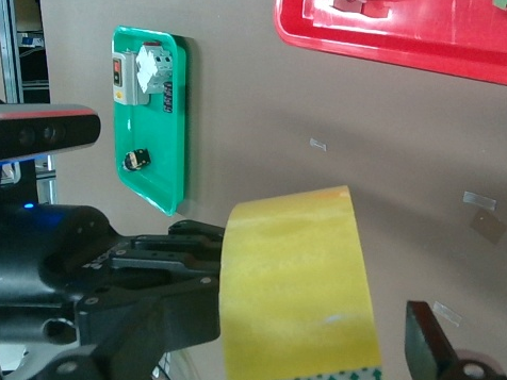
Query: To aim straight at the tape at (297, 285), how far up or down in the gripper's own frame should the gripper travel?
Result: Up: 0.012 m
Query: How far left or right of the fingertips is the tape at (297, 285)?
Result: Right: 0.004 m
